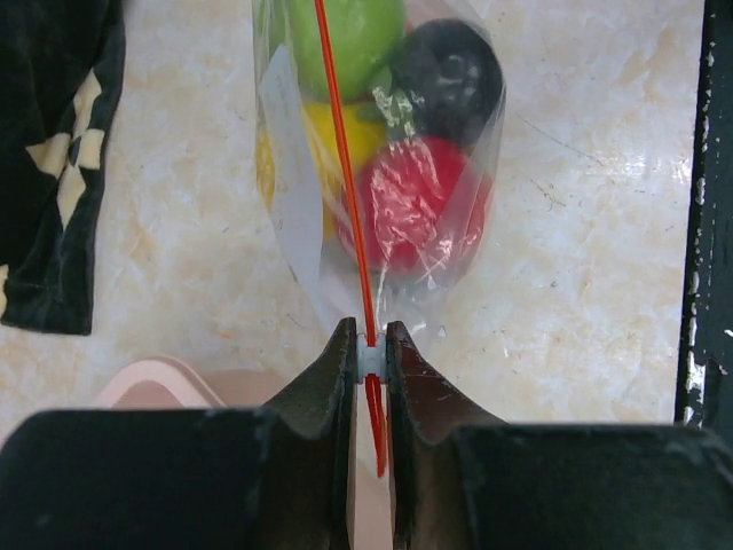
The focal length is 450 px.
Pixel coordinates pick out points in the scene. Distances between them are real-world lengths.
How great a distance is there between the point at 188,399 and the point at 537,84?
12.82 inches

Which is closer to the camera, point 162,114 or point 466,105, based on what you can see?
point 466,105

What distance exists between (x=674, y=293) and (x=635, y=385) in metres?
0.070

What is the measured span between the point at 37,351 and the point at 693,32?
2.038ft

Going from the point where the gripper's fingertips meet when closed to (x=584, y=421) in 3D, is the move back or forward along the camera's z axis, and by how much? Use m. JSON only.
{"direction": "back", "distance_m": 0.115}

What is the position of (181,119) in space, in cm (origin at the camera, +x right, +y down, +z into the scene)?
(-17.7, -14.5, 41.2)

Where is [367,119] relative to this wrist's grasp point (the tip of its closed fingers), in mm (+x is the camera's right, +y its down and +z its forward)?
(-4, -100, 82)

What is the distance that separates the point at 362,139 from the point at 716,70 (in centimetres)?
27.1

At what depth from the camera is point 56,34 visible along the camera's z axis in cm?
38.1

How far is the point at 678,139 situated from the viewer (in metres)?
0.316

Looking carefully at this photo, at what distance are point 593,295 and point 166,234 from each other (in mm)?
363

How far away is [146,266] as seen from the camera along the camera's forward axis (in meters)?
0.410

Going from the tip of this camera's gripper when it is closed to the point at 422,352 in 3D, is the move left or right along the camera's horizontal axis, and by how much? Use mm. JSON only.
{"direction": "right", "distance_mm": 37}

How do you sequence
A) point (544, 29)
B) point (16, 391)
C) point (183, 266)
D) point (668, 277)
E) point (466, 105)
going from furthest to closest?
point (16, 391)
point (183, 266)
point (544, 29)
point (668, 277)
point (466, 105)

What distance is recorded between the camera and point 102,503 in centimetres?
3.0

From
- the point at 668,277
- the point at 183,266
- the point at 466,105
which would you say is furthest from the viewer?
the point at 183,266

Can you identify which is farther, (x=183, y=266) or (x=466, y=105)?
(x=183, y=266)

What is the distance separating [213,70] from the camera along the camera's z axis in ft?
1.339

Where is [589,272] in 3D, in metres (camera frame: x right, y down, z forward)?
(0.158, -0.003, 0.324)

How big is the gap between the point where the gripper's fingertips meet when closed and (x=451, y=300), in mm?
205

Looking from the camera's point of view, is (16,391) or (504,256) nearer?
(504,256)

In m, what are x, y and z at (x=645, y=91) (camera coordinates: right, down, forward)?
(0.199, -0.135, 0.323)

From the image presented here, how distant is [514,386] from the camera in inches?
13.01

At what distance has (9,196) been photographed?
0.382m

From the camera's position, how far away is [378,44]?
234mm

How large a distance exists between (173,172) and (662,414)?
442 millimetres

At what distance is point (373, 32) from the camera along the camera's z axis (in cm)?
23.3
